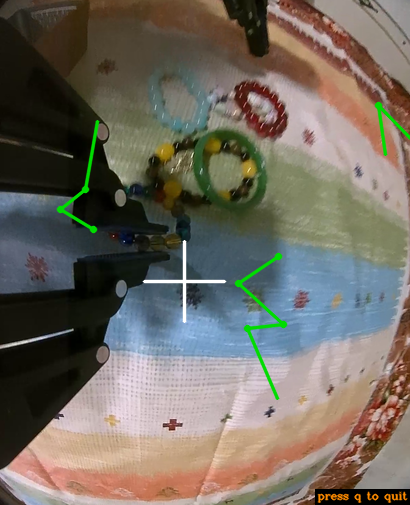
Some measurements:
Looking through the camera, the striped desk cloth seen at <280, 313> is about 19.1 cm away.
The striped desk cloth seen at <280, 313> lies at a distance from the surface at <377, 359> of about 34.9 cm.
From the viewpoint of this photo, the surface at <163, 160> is 15.4 cm away.
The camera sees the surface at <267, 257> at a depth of 18.7 cm.
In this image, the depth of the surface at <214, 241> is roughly 17.1 cm.
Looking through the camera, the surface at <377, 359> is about 29.4 cm away.
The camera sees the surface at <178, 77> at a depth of 15.2 cm.
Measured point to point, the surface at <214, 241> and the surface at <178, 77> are 16.4 cm apart.
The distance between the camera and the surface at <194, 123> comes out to 16.1 cm.
